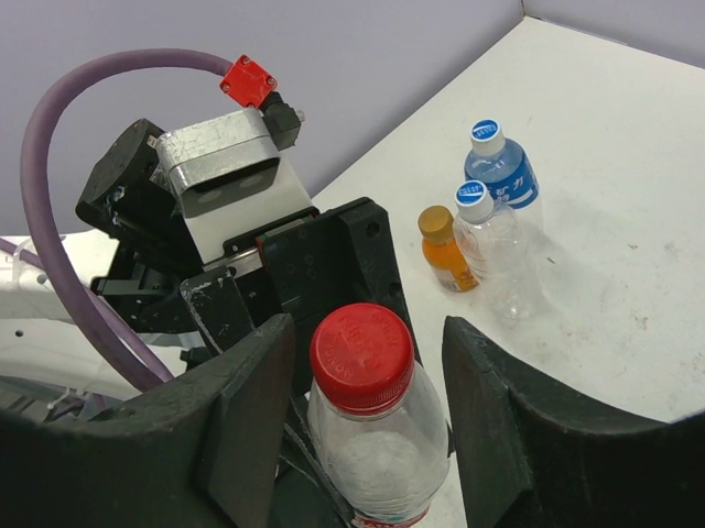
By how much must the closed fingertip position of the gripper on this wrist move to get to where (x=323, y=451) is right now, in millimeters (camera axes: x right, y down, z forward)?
(-16, 55, 37)

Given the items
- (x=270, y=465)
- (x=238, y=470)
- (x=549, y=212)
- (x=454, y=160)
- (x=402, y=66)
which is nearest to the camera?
(x=238, y=470)

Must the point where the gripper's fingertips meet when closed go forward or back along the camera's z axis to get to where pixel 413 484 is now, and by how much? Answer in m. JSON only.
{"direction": "forward", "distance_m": 0.037}

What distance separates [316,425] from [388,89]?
74.1cm

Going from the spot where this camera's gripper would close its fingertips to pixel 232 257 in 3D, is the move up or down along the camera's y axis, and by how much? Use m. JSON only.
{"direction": "up", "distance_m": 0.021}

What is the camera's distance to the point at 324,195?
0.836 meters

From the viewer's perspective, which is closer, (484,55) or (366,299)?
(366,299)

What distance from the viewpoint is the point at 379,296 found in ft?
0.767

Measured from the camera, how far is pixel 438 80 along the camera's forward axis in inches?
34.29

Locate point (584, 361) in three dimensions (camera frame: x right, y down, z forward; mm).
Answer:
(249, 104, 498)

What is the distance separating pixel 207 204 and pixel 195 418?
15.1 centimetres

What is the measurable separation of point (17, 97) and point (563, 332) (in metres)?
0.690

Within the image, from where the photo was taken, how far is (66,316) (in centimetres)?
36.4

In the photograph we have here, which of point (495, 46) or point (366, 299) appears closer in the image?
point (366, 299)

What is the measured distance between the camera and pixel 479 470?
0.312 ft

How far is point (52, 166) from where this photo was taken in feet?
2.090

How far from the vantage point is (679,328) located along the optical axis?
1.554 ft

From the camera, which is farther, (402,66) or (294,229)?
(402,66)

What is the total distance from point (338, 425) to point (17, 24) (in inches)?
24.08

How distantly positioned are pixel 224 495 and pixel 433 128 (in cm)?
79.2

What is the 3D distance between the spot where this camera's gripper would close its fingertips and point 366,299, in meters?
0.091

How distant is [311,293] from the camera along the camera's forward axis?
242mm

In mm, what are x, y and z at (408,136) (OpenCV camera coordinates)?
(97, -220, 824)

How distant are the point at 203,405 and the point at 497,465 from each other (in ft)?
0.166

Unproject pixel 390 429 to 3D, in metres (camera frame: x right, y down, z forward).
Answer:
(0.014, 0.058, 0.167)

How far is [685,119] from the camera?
0.600 metres

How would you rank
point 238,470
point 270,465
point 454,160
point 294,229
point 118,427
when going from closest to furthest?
1. point 118,427
2. point 238,470
3. point 270,465
4. point 294,229
5. point 454,160
